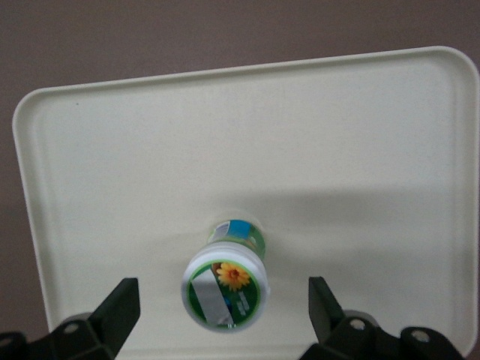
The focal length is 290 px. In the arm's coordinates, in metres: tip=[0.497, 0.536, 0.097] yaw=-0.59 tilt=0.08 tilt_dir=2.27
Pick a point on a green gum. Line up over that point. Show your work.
Green gum: at (225, 281)
Where the gripper would land: (230, 265)
Offset right in the image ~ -0.003 m
Offset up in the image ~ -0.012 m
Image right, in the arm's axes = (cos(yaw), sin(yaw)) = (cos(-0.59), sin(-0.59)) = (0.831, -0.556)
Image up, in the arm's axes = (-sin(yaw), cos(yaw)) = (0.556, 0.831)
Move = offset right * image right + offset up * image up = -0.003 * (0.831, -0.556) + (-0.012) * (0.556, 0.831) = (-0.009, -0.008) m
Goal = tip + move = (0.497, 0.536) + (-0.009, -0.008) = (0.488, 0.528) m
Distance to move = sqrt((-0.009)**2 + (-0.008)**2) = 0.012 m
Lined up to begin with (within 0.02 m)? 0.012 < 0.02, so yes
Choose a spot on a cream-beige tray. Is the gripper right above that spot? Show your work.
Cream-beige tray: at (360, 143)
Where the gripper would land: (230, 265)
Offset right in the image ~ 0.101 m
Offset up in the image ~ 0.071 m
Image right, in the arm's axes = (cos(yaw), sin(yaw)) = (cos(-0.59), sin(-0.59)) = (0.831, -0.556)
Image up, in the arm's axes = (-sin(yaw), cos(yaw)) = (0.556, 0.831)
Move = offset right * image right + offset up * image up = 0.101 * (0.831, -0.556) + 0.071 * (0.556, 0.831) = (0.123, 0.003) m
Goal = tip + move = (0.497, 0.536) + (0.123, 0.003) = (0.620, 0.539) m
Distance to move = sqrt(0.123**2 + 0.003**2) = 0.123 m
Lined up (within 0.02 m)? 0.123 >= 0.02, so no
